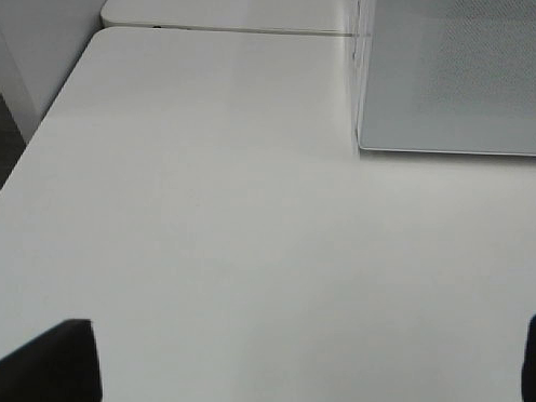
* **end effector centering move for the microwave seen at (512,68):** right by 17 cm, up by 3 cm
* **the microwave seen at (512,68) forward offset from the jaw tips along the gripper's pointing direction:** 37 cm
